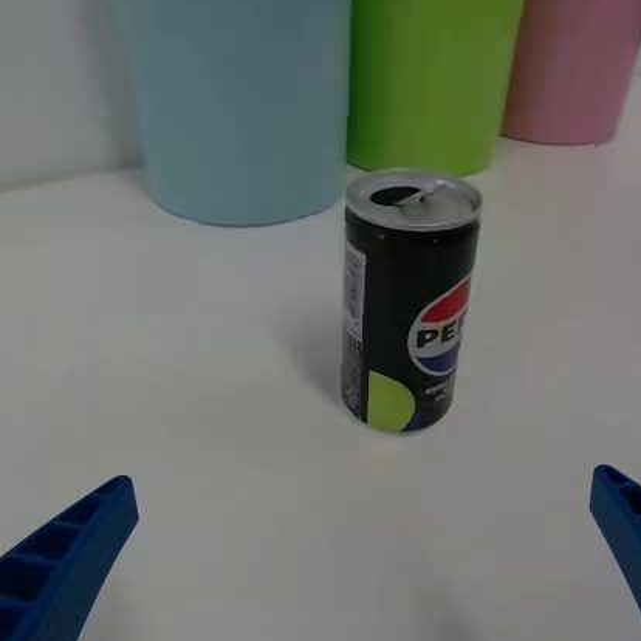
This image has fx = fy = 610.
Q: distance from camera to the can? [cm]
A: Approx. 21.7 centimeters
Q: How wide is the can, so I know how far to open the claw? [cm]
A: Approx. 4.9 centimeters
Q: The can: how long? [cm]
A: Approx. 11.1 centimeters
